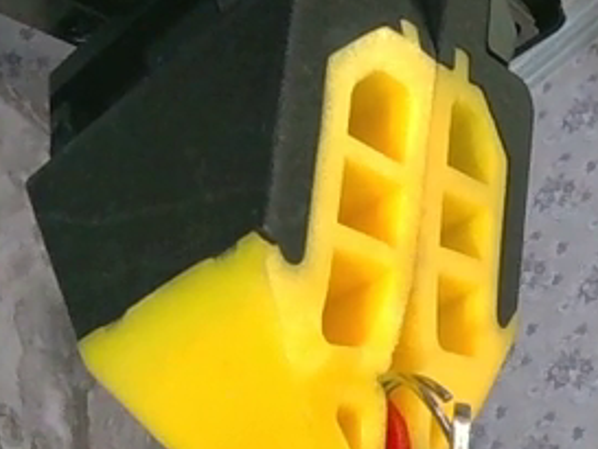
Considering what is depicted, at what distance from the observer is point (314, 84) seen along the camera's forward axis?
0.325 ft

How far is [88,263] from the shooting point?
0.116m

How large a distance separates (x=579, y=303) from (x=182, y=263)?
2.468ft

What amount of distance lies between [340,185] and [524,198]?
0.039 metres

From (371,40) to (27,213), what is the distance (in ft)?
1.915

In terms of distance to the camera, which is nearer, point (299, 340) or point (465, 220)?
point (299, 340)

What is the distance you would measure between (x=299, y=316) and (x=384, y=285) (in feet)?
0.051

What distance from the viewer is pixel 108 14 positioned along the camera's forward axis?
13.8 centimetres

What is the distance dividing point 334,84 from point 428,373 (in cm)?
3.8

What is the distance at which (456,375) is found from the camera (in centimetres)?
11.3

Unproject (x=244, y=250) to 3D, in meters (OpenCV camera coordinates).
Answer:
(-0.006, 0.003, 0.094)

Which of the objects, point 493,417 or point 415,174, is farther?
point 493,417

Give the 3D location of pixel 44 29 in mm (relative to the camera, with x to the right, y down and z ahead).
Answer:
(-39, -31, 145)

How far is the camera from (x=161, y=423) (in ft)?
0.353

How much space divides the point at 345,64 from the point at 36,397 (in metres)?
0.498

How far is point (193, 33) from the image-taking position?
4.76 inches

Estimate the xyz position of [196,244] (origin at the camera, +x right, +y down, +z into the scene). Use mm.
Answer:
(-11, 2, 100)

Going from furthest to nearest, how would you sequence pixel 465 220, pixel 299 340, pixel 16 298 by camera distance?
1. pixel 16 298
2. pixel 465 220
3. pixel 299 340

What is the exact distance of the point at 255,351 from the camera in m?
0.095

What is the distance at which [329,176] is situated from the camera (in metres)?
0.099

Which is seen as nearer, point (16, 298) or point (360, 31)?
point (360, 31)

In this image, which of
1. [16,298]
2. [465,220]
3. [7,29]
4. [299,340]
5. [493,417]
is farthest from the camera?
[493,417]

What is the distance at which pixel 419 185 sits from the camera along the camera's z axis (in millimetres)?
111
